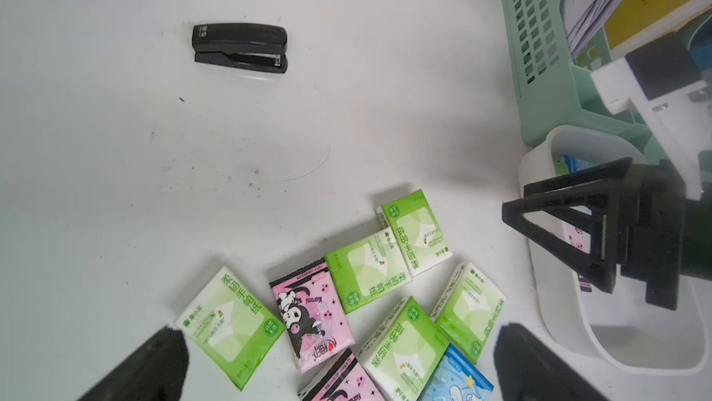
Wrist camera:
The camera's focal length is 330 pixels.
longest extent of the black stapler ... 10.0 cm
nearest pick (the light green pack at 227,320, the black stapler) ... the light green pack
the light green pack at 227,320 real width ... 7.1 cm
